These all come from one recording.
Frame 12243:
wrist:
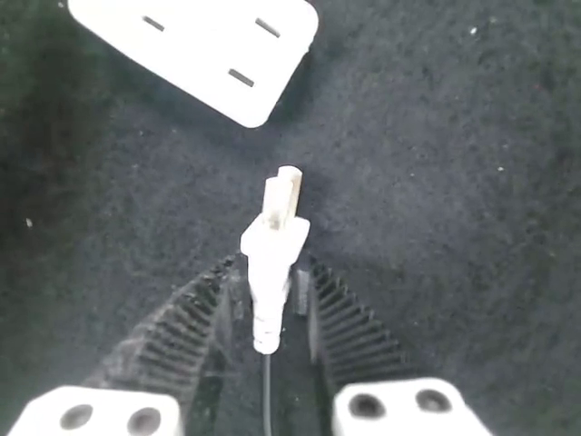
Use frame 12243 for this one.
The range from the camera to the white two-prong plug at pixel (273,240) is 111 mm.
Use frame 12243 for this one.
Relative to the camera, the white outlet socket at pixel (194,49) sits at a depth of 87 mm.
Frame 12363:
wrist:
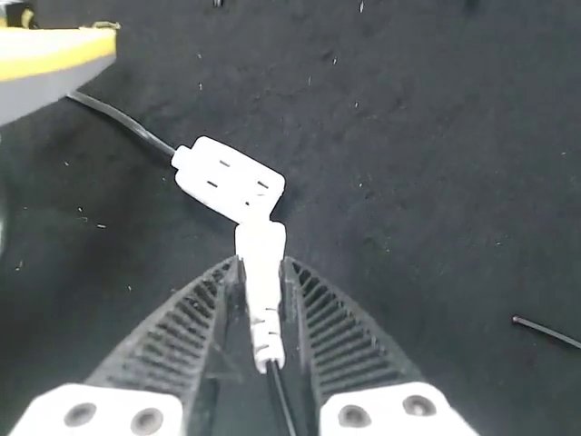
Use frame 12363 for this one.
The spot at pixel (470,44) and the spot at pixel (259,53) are 119 mm apart.
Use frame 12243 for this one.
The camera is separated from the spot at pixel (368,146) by 111 mm.
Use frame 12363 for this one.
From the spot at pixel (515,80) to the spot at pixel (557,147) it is 44 mm.
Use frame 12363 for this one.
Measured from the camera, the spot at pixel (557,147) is 226 mm away.
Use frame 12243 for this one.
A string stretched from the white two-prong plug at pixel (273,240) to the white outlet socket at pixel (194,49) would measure 51 mm.
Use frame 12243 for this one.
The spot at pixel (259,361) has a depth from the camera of 126 mm.
